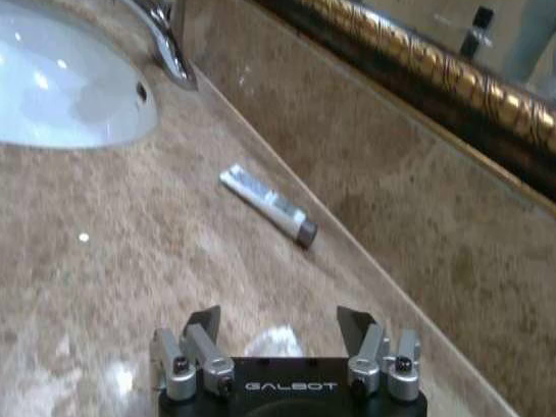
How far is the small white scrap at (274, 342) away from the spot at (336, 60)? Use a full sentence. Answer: The distance of the small white scrap at (274, 342) from the spot at (336, 60) is about 28.8 centimetres.
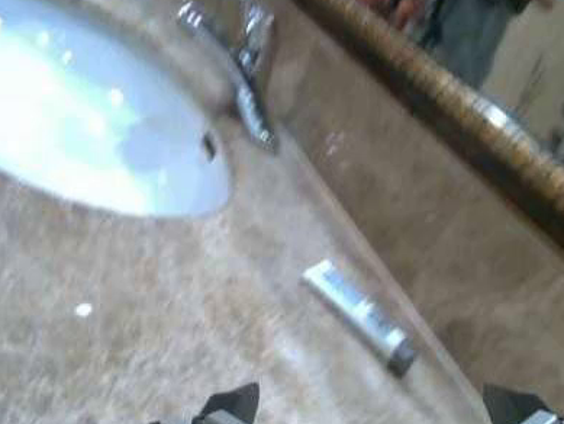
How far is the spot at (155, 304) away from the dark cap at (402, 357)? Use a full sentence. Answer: The distance of the spot at (155, 304) from the dark cap at (402, 357) is about 20.4 centimetres.
